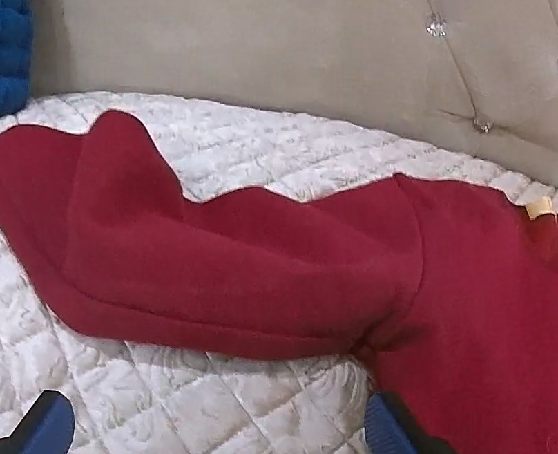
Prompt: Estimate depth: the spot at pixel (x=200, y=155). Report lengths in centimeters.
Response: roughly 34.3 centimetres

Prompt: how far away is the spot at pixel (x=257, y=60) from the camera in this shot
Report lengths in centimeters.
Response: roughly 43.1 centimetres

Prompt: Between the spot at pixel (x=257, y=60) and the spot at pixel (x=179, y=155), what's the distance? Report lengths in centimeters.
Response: roughly 16.2 centimetres

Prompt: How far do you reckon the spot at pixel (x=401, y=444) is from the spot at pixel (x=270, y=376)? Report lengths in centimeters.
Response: roughly 11.8 centimetres

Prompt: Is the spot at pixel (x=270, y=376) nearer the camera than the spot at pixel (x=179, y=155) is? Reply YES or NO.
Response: YES

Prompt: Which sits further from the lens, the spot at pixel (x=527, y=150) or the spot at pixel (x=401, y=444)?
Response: the spot at pixel (x=527, y=150)

